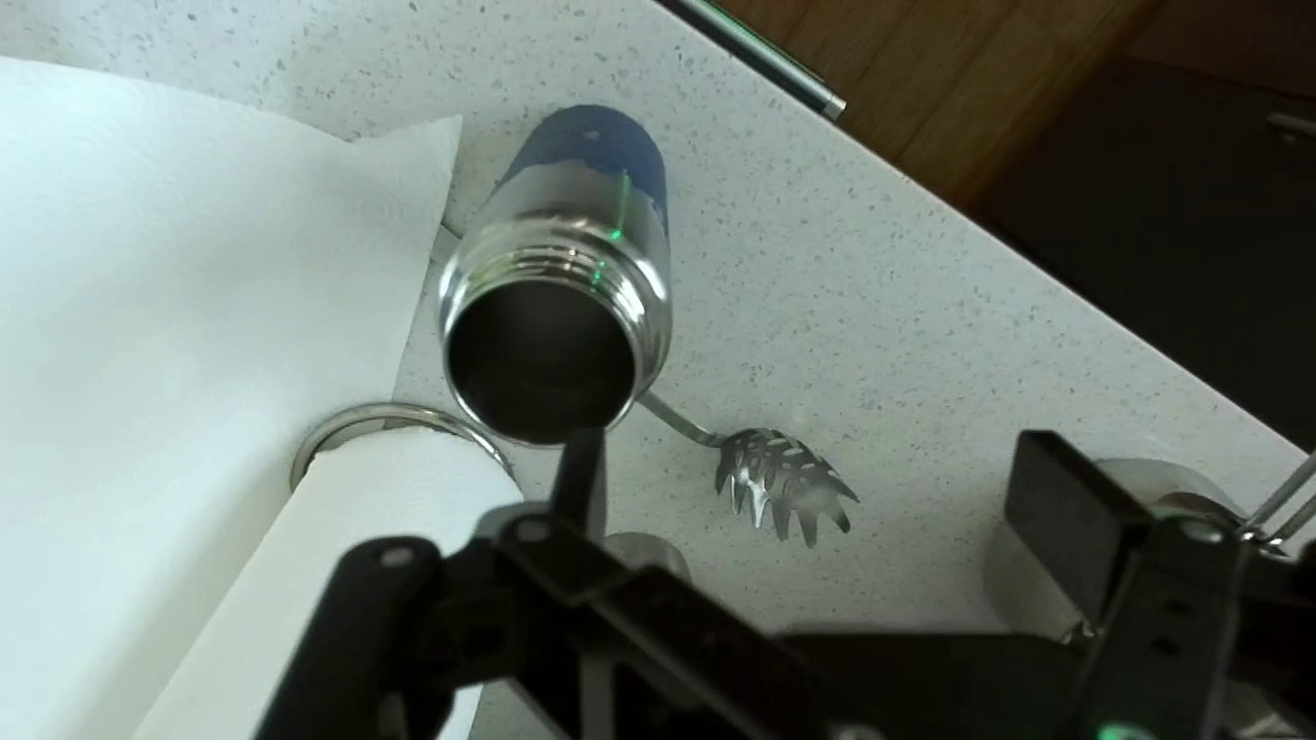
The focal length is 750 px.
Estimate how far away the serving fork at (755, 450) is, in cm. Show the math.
Physical span ≈ 4.7 cm
Endpoints: (724, 491), (773, 428)
Apparent span = √((773 - 724)² + (491 - 428)²) = 80 px
Distance from the camera = focal length · physical span / apparent span = 750 · 4.7 / 80 = 44.1 cm
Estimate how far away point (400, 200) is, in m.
0.375
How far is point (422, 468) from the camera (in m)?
0.411
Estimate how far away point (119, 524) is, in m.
0.349
